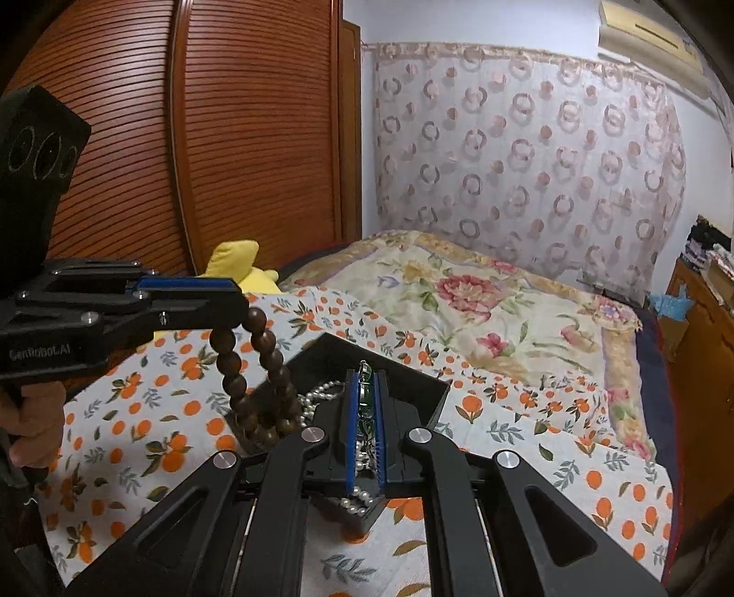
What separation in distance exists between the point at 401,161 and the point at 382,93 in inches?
23.16

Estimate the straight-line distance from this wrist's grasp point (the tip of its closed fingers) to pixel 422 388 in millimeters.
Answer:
108

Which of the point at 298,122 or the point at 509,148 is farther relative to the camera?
the point at 509,148

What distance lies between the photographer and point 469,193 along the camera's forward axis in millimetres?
1755

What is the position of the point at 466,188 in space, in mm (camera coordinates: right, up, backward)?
(701, 840, -1750)

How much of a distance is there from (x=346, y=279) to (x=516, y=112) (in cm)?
157.3

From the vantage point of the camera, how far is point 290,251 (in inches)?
43.66

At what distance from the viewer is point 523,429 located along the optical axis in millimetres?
226

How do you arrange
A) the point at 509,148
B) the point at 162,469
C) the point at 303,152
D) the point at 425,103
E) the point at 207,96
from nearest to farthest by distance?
1. the point at 162,469
2. the point at 207,96
3. the point at 303,152
4. the point at 509,148
5. the point at 425,103

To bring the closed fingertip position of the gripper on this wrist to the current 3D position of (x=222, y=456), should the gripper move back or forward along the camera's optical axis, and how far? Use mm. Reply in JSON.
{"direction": "back", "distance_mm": 65}

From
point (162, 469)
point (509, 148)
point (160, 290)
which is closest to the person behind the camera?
point (160, 290)

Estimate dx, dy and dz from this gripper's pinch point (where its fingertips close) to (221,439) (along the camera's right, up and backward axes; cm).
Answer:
(-13.7, -8.6, -9.4)

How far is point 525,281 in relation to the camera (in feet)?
3.46

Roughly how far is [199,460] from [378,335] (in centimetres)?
52.3

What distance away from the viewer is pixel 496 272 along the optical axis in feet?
3.71

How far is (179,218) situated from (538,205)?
193.1cm

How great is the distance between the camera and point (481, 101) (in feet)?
4.49

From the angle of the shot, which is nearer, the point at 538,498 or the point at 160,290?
the point at 538,498

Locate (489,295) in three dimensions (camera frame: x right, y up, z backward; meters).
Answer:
(0.459, 0.054, -0.977)

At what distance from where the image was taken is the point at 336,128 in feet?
3.42

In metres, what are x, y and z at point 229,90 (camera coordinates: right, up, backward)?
(-0.427, 0.689, -0.607)

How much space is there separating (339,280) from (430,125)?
1.48 metres

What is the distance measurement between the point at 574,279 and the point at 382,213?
1578 millimetres

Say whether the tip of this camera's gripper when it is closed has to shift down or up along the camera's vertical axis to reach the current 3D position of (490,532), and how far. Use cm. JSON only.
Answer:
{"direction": "down", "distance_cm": 2.3}

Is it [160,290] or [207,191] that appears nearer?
[160,290]

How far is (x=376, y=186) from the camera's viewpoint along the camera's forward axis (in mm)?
2135

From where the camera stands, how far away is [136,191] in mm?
543
